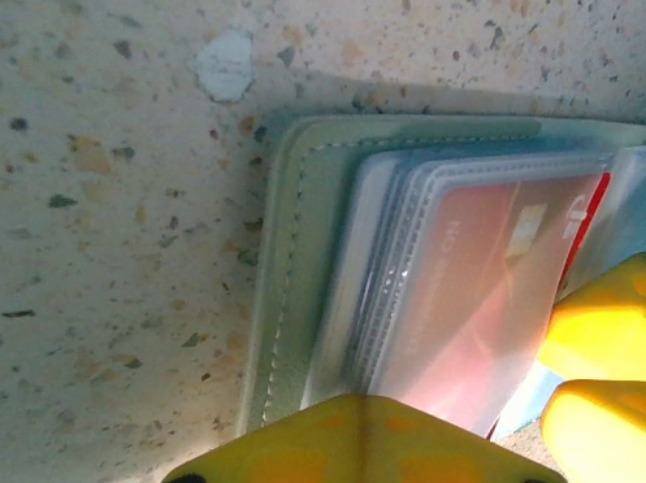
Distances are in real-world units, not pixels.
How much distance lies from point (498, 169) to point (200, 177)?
4.6cm

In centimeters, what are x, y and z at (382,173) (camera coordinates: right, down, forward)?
(0.8, -1.0, 7.1)

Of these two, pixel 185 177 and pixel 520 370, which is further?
pixel 520 370

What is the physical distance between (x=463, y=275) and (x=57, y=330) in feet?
0.207

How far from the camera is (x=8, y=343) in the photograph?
0.208 feet

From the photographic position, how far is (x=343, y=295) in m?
0.079

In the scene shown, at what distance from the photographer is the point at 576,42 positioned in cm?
9.3

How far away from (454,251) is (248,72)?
43mm

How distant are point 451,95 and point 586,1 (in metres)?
0.035

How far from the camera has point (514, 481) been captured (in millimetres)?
61

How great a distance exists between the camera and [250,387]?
0.267ft

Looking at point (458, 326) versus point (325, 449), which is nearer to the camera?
point (325, 449)

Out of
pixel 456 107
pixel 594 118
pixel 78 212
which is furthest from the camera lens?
pixel 594 118

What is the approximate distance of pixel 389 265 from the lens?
0.256 ft

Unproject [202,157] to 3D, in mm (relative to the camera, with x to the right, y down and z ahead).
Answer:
(-15, -11, 65)

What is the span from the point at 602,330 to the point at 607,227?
29mm

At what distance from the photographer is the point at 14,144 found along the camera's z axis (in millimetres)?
53

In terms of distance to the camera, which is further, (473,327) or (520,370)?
(520,370)

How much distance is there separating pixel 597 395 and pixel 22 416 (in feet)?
0.311

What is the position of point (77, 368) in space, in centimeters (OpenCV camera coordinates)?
(-3.3, 1.7, 7.0)

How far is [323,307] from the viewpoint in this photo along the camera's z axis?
0.265 feet

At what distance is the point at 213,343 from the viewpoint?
0.266ft

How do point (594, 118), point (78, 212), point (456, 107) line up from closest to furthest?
point (78, 212)
point (456, 107)
point (594, 118)
